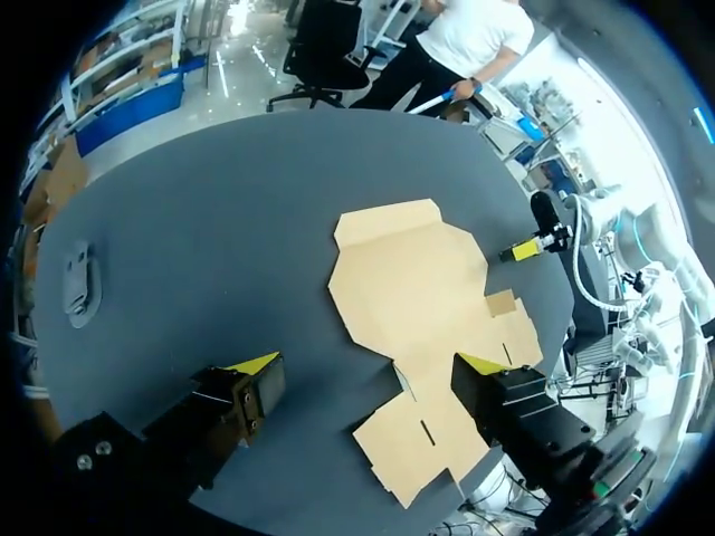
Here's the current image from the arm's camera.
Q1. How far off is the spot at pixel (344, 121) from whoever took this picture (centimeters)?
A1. From where the picture was taken, the spot at pixel (344, 121) is about 36.7 cm away.

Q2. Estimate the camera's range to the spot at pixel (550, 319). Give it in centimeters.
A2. The camera is separated from the spot at pixel (550, 319) by 42.8 cm.

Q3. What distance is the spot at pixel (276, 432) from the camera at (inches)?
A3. Along the camera's viewing axis, the spot at pixel (276, 432) is 7.0 in out.

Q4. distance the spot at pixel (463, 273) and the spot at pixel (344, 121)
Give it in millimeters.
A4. The 3D distance between the spot at pixel (463, 273) and the spot at pixel (344, 121) comes to 342 mm.

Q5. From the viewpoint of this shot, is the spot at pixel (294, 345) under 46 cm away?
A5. Yep.

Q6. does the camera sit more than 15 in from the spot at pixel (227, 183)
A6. Nope.

